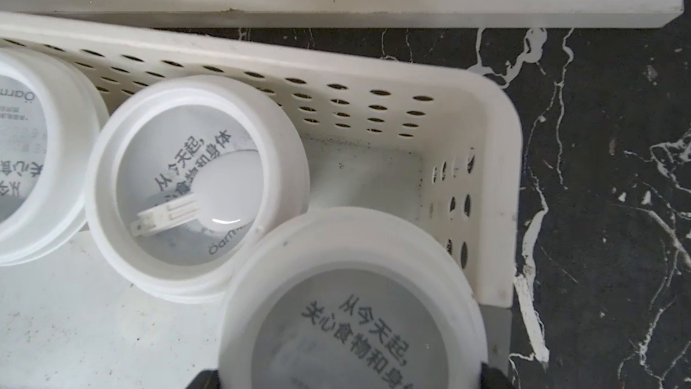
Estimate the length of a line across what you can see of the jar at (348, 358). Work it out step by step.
Actual size ~ 5.7 cm
Edge pixels: (219, 358), (486, 358)
Size in the image = 486 - 219 = 267 px
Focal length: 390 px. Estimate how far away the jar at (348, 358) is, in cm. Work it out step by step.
Depth = focal length * actual size / size in the image = 390 * 5.7 / 267 = 8.3 cm
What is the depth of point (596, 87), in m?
0.20
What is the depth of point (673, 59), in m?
0.20
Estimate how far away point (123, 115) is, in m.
0.13
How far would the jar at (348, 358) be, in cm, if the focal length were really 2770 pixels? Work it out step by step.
Depth = focal length * actual size / size in the image = 2770 * 5.7 / 267 = 59.1 cm
